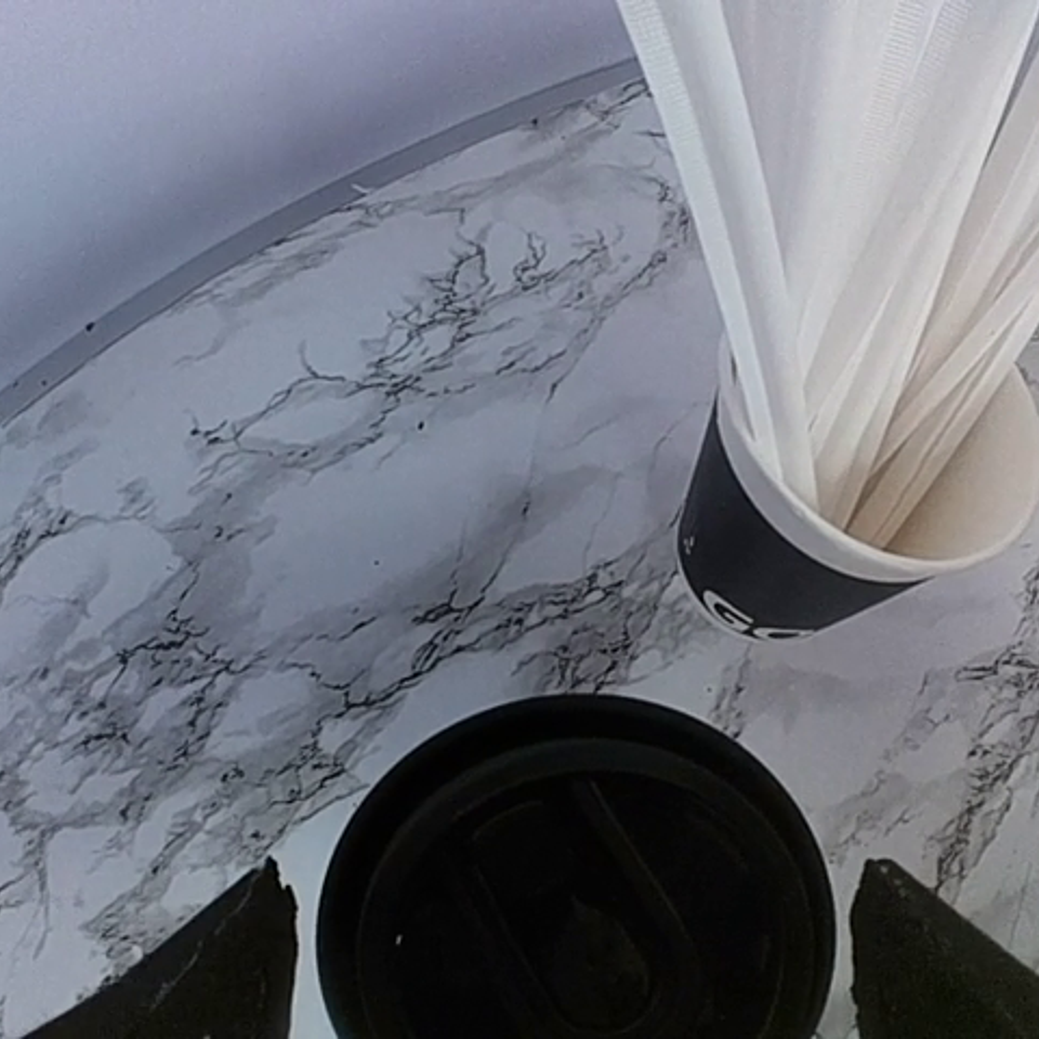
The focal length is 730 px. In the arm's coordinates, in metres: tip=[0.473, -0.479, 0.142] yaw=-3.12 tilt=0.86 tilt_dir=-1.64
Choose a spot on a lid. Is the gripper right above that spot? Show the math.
Lid: at (579, 866)
Where the gripper would land: (567, 909)
Gap right in the picture ≈ 0.002 m
Gap up in the picture ≈ 0.007 m
Picture right, in the arm's axes = (cos(yaw), sin(yaw)) = (cos(-3.12), sin(-3.12)) = (-1.000, -0.022)
Picture up, in the arm's axes = (-sin(yaw), cos(yaw)) = (0.022, -1.000)
Move = gap right × picture right + gap up × picture up = 0.002 × (-1.000, -0.022) + 0.007 × (0.022, -1.000) = (-0.002, -0.007) m
Goal = tip + move = (0.473, -0.479) + (-0.002, -0.007) = (0.471, -0.486) m
Length of the move = √((-0.002)² + (-0.007)²) = 0.007 m
Lined up (within 0.02 m)? 0.007 < 0.02, so yes
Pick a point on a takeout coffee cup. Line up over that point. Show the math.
Takeout coffee cup: at (771, 568)
Where the gripper would land: (567, 909)
Gap right in the picture ≈ 0.057 m
Gap up in the picture ≈ 0.075 m
Picture right, in the arm's axes = (cos(yaw), sin(yaw)) = (cos(-3.12), sin(-3.12)) = (-1.000, -0.022)
Picture up, in the arm's axes = (-sin(yaw), cos(yaw)) = (0.022, -1.000)
Move = gap right × picture right + gap up × picture up = 0.057 × (-1.000, -0.022) + 0.075 × (0.022, -1.000) = (-0.055, -0.076) m
Goal = tip + move = (0.473, -0.479) + (-0.055, -0.076) = (0.418, -0.555) m
Length of the move = √((-0.055)² + (-0.076)²) = 0.094 m
Lined up to begin with (within 0.02 m)? 0.094 ≥ 0.02, so no
